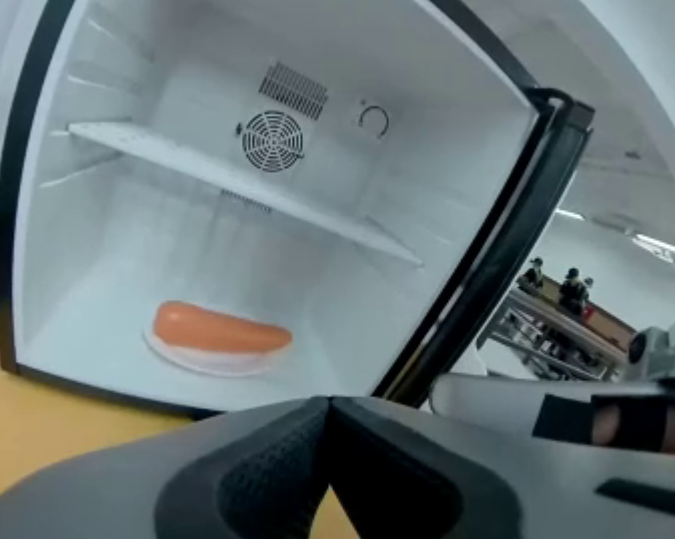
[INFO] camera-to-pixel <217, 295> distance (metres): 0.440
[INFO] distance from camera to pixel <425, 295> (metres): 0.312
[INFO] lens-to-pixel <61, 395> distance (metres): 0.227
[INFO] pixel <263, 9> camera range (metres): 0.256
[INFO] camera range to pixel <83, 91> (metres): 0.158
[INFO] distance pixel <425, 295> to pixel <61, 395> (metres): 0.391
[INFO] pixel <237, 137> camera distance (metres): 0.350
